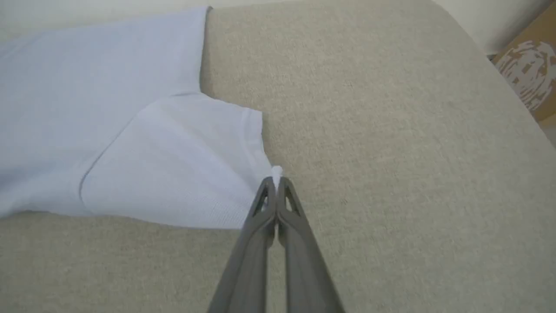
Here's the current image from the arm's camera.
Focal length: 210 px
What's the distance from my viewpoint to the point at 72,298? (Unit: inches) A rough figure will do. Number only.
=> 6
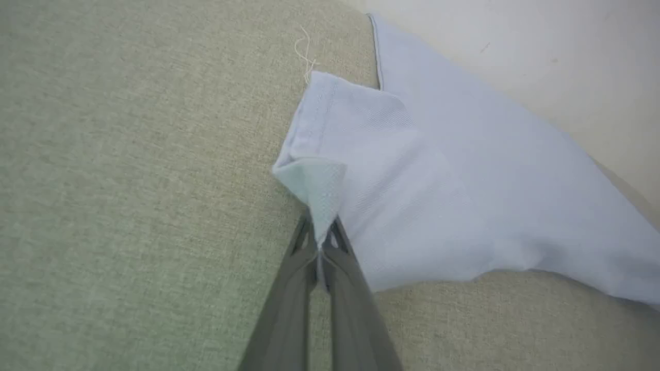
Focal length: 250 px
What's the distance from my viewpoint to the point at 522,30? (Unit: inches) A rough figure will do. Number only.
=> 17
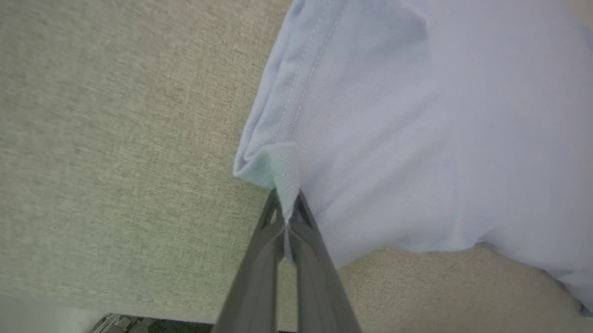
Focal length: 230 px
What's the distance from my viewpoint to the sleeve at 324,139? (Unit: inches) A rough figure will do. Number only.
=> 5
